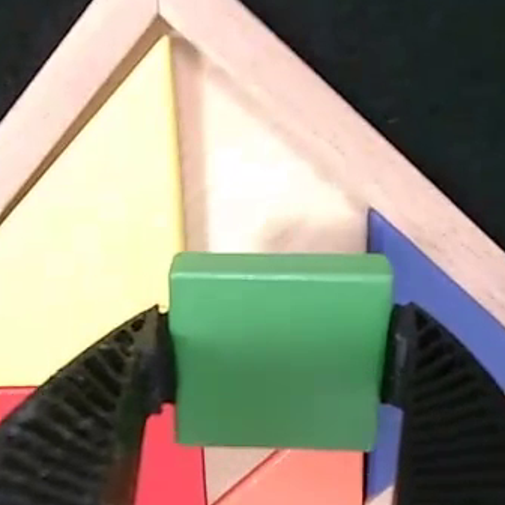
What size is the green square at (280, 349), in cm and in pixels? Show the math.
Actual size ≈ 3.8 cm
Edge pixels: (174, 346), (384, 352)
Size in pixels = sqrt((384 - 174)^2 + (352 - 346)^2) = 210 px
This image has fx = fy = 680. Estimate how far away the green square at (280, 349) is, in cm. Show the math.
Depth = focal length * actual size / size in pixels = 680 * 3.8 / 210 = 12.3 cm
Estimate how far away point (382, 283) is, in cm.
12.0
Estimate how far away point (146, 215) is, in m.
0.145
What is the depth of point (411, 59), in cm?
13.6
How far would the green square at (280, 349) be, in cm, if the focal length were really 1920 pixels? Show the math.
Depth = focal length * actual size / size in pixels = 1920 * 3.8 / 210 = 34.7 cm
